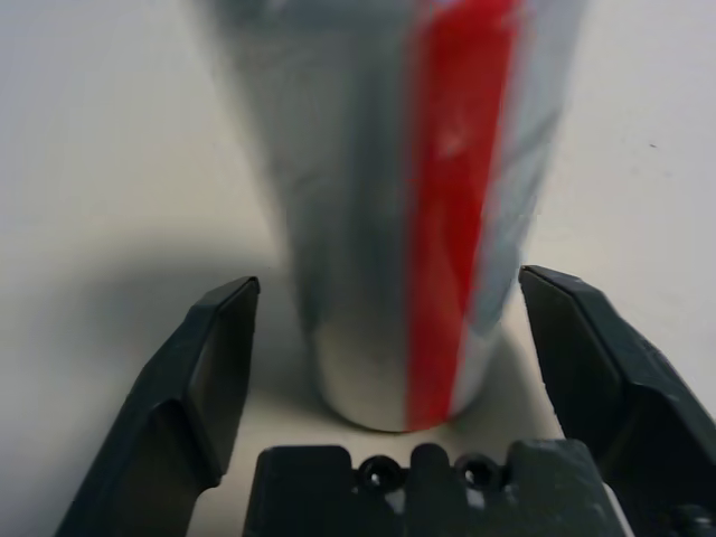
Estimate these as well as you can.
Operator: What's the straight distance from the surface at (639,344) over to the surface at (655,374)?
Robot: About 0.9 centimeters
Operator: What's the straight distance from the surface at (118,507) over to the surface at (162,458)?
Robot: About 1.3 centimeters
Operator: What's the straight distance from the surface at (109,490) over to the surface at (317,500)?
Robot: About 3.1 centimeters
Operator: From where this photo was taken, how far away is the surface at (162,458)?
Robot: About 7.5 centimeters
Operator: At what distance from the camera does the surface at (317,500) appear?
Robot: About 5.6 centimeters
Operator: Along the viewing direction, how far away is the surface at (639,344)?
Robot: About 8.2 centimeters
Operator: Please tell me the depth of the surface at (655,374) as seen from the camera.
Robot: About 7.4 centimeters
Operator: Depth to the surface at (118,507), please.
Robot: About 6.2 centimeters
